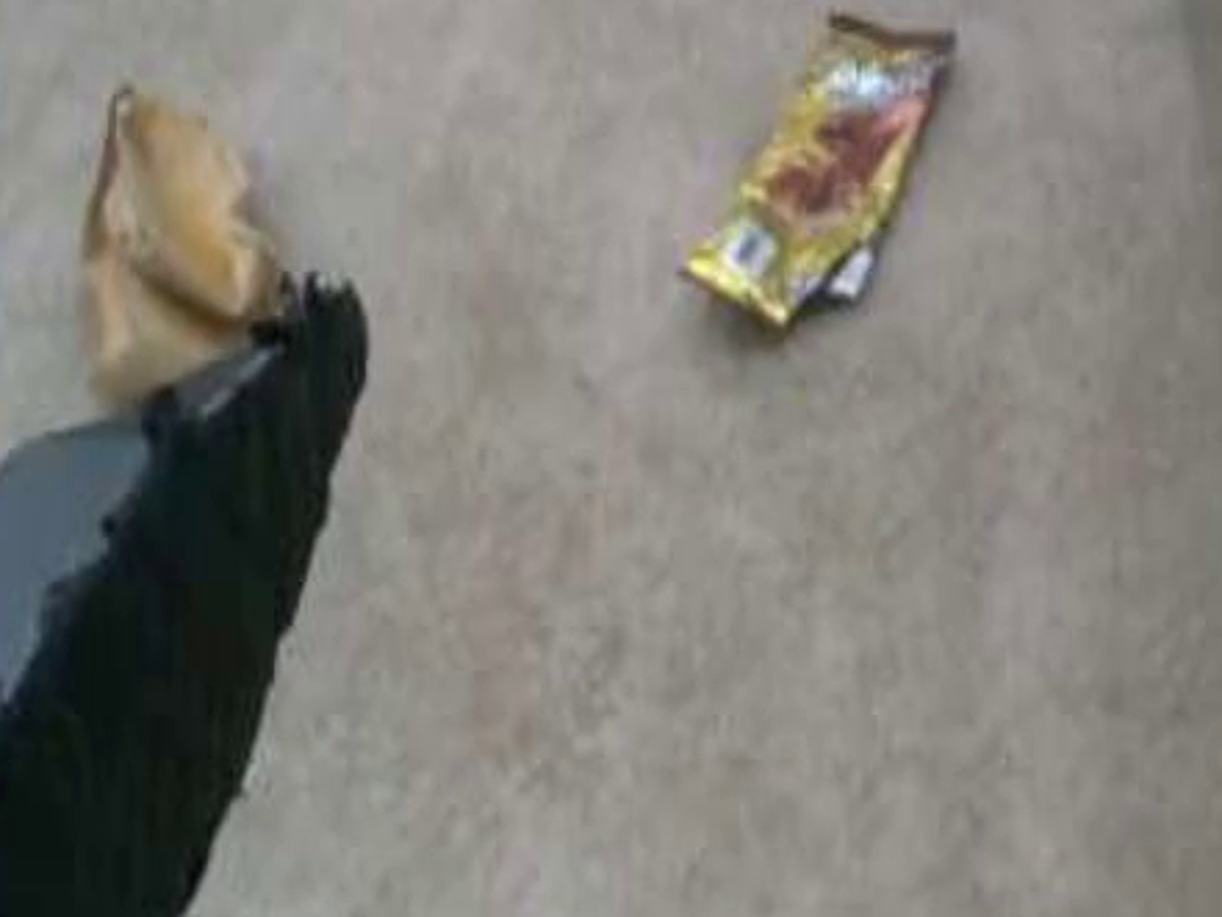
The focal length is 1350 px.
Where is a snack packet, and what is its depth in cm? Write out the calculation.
Pixel: (821, 189)
Endpoints: (777, 131), (896, 201)
Span in pixels = √((896 − 777)² + (201 − 131)²) = 138 px
Physical span ≈ 7.2 cm
Depth = focal length × physical span / span in pixels = 1350 × 7.2 / 138 = 70.4 cm
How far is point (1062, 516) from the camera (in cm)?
54.4
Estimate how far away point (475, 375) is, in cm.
62.3
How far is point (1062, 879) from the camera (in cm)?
44.8
